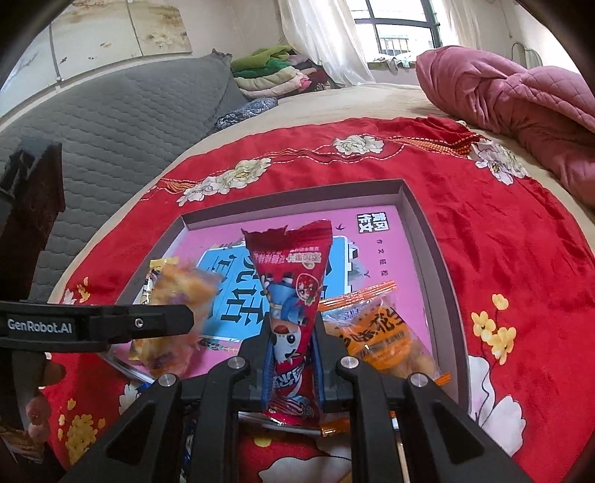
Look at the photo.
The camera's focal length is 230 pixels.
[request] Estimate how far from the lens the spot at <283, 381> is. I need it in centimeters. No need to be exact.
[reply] 9cm
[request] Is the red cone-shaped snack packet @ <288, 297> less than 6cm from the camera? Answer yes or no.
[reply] No
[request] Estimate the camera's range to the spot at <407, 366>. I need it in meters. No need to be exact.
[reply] 0.09m
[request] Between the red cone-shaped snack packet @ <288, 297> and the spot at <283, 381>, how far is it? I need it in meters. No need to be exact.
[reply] 0.04m
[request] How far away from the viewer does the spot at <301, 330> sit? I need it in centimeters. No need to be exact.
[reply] 9cm
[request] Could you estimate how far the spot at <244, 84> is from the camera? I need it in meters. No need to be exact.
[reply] 1.35m
